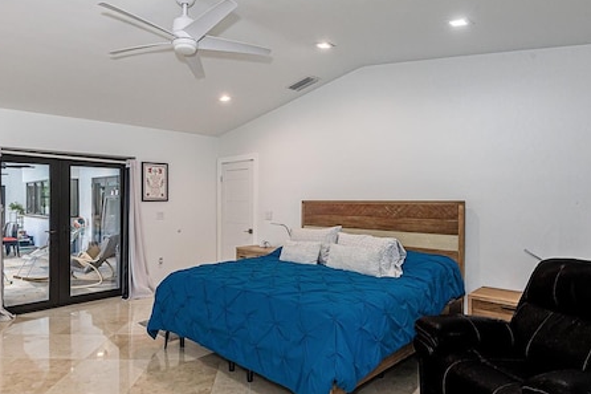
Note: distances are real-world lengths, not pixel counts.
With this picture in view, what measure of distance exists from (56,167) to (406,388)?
15.2 ft

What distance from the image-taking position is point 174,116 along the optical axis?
5.46 m

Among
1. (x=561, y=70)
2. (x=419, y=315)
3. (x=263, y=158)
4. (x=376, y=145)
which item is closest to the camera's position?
(x=419, y=315)

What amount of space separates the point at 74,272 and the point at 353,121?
4.08 m

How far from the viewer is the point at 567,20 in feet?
10.6

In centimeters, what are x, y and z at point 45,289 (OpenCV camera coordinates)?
(-319, 118, 492)

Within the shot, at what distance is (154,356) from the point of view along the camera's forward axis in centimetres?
351

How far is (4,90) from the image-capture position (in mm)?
3953

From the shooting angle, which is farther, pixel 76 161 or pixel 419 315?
pixel 76 161

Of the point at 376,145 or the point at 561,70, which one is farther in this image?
the point at 376,145

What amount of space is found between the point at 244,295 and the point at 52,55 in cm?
264

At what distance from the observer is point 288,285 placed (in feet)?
10.1

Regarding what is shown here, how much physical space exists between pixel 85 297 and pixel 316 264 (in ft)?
10.8

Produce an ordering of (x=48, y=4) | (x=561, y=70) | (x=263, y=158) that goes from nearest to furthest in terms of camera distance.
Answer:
(x=48, y=4) < (x=561, y=70) < (x=263, y=158)

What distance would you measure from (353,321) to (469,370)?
65 cm

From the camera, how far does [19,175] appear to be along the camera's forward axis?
15.3ft

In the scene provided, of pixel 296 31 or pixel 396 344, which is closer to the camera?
pixel 396 344

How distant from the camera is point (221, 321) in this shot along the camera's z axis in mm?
2979

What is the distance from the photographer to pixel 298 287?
305 centimetres

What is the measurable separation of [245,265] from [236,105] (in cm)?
241

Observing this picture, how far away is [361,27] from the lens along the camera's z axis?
11.4ft

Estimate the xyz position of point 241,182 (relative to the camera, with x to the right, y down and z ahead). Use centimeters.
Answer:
(-84, -22, 628)

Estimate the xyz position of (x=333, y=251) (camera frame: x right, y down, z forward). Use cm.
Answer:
(35, 53, 401)
